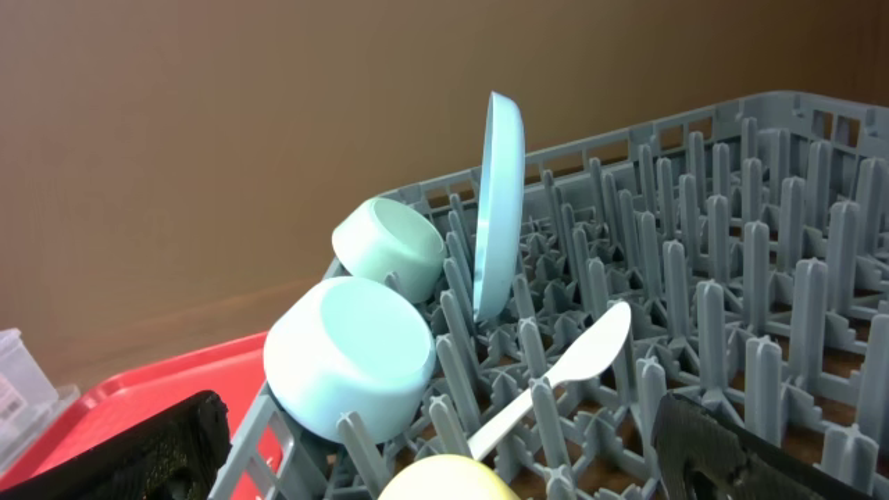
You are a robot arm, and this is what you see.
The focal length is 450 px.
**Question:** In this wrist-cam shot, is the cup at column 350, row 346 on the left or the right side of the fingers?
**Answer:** Left.

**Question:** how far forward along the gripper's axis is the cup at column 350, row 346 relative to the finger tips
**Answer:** 154 millimeters.

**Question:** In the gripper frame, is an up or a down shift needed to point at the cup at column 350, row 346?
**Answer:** Down.

